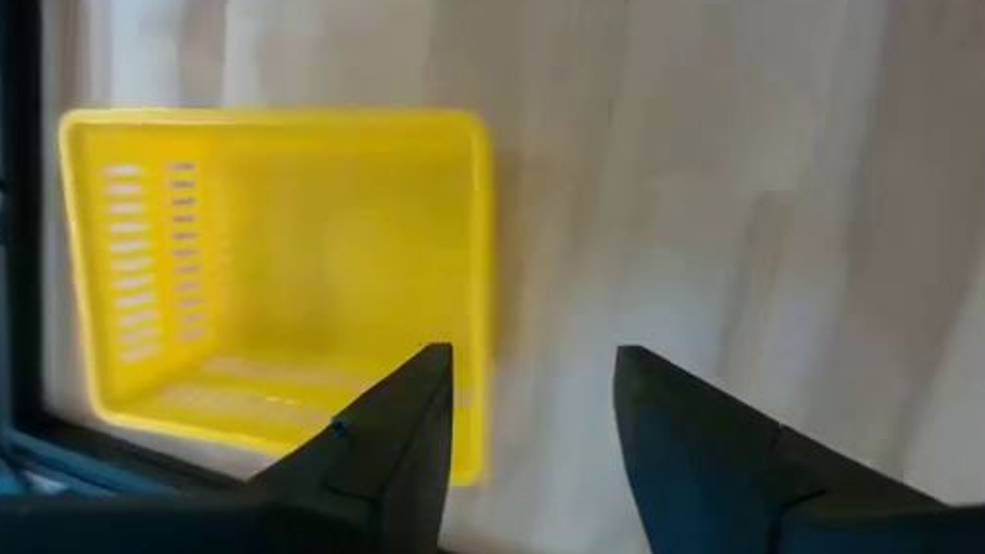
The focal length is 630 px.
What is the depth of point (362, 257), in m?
0.256
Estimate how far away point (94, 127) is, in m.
0.219
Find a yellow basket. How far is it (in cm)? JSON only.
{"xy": [282, 230], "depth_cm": 26.4}
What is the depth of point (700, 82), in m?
0.211
